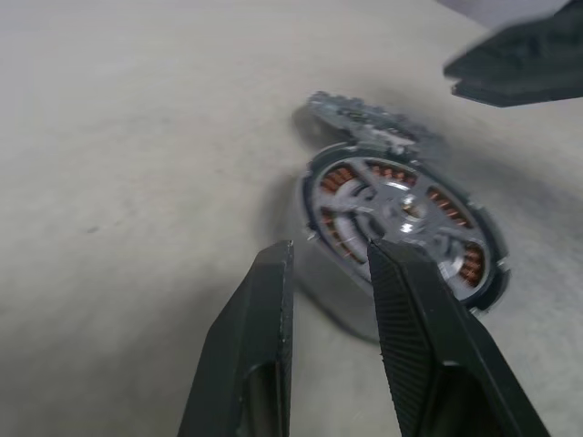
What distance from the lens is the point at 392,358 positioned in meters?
0.078

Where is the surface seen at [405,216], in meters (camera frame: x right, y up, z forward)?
(0.046, 0.002, 0.144)

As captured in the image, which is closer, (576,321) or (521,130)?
(576,321)

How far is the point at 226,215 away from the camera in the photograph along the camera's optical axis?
13.8 cm

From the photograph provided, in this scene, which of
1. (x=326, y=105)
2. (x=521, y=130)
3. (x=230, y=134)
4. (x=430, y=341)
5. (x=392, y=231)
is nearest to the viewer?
(x=430, y=341)

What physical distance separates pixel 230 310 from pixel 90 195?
0.279ft

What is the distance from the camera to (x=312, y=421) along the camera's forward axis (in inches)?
3.60

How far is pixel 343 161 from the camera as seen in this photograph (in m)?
0.157

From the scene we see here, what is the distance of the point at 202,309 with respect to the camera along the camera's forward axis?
0.108 meters

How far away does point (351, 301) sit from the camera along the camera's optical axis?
115 mm

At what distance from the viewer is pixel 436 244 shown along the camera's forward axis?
0.453 ft

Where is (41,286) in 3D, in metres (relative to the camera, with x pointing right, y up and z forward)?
(-0.070, -0.019, 0.099)

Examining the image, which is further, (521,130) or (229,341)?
(521,130)

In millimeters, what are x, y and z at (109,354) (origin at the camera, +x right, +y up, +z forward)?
(-47, -35, 92)

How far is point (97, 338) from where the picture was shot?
9.4 centimetres

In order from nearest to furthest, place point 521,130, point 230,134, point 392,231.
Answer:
1. point 392,231
2. point 230,134
3. point 521,130

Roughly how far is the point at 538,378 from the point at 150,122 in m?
0.185

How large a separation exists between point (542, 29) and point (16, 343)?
0.689 ft

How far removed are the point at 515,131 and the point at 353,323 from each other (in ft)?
0.797

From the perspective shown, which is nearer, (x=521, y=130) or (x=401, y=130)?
(x=401, y=130)

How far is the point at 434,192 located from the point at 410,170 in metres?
0.015

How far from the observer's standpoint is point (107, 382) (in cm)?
8.8

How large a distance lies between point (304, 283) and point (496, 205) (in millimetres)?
132
